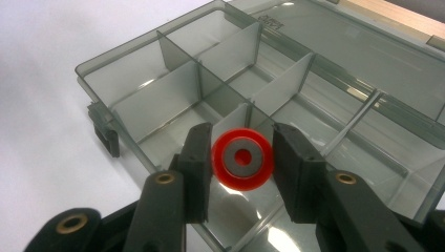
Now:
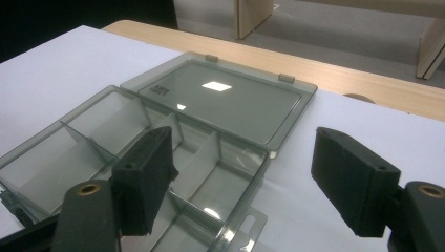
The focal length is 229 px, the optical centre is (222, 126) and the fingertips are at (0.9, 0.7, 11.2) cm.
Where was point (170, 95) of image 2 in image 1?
[287, 30]
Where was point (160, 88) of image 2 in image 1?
[271, 20]
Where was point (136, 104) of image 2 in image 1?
[254, 31]
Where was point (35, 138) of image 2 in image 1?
[127, 45]
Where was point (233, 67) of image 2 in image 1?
[357, 15]
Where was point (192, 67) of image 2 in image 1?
[305, 3]
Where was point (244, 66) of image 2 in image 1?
[373, 15]
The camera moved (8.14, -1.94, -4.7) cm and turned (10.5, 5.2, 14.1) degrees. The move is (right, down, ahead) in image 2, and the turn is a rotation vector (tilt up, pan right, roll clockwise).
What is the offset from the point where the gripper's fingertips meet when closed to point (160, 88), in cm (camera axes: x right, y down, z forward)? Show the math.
Match in image 1: (271, 20)
Lens distortion: small
With the camera's turn undone = (271, 20) rotated by (-10.5, -5.2, -14.1) degrees = (227, 62)
Disparity in x = 227 - 160 = 67 px
Pixels from centre = 227 - 222 = 5 px
Depth = (focal length · move right - pixels from centre · move ahead) / disparity = (229 · 8.14 - 5 · (-4.7)) / 67 = (1864.06 - (-23.5)) / 67 = 1887.56 / 67 = 28.2 cm
Right of the camera = (x - centre x) · depth / focal length = (160 - 222) · 28.2 / 229 = -7.6 cm
Down from the camera = (y - centre y) · depth / focal length = (88 - 126) · 28.2 / 229 = -4.7 cm
Offset = (right, down, depth) - fingertips = (-7.6, -4.7, 28.2) - (0.9, 0.7, 11.2) = (-8.5, -5.4, 17.0) cm
If I closed now, would that point be between the fingertips? no
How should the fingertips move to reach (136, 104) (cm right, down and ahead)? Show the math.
Match in image 1: (254, 31)
Lens distortion: small
With the camera's turn undone = (254, 31) rotated by (-10.5, -5.2, -14.1) degrees = (214, 75)
Disparity in x = 214 - 136 = 78 px
Pixels from centre = 214 - 222 = -8 px
Depth = (focal length · move right - pixels from centre · move ahead) / disparity = (229 · 8.14 - (-8) · (-4.7)) / 78 = (1864.06 - 37.6) / 78 = 1826.46 / 78 = 23.4 cm
Right of the camera = (x - centre x) · depth / focal length = (136 - 222) · 23.4 / 229 = -8.8 cm
Down from the camera = (y - centre y) · depth / focal length = (104 - 126) · 23.4 / 229 = -2.2 cm
Offset = (right, down, depth) - fingertips = (-8.8, -2.2, 23.4) - (0.9, 0.7, 11.2) = (-9.7, -2.9, 12.2) cm
If I closed now, would that point be between the fingertips? no
